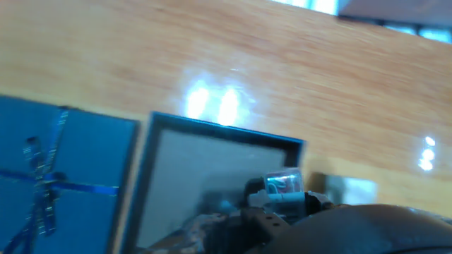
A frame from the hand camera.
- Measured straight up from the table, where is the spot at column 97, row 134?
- ~33 millimeters
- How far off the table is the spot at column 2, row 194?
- ~34 millimeters
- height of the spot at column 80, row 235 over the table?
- ~33 millimeters
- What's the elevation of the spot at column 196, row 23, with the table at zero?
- ~0 millimeters
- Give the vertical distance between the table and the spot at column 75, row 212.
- ~33 millimeters
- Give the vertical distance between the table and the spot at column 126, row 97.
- ~0 millimeters
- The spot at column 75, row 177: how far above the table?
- ~33 millimeters
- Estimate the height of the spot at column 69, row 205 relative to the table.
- ~33 millimeters
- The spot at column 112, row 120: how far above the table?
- ~33 millimeters
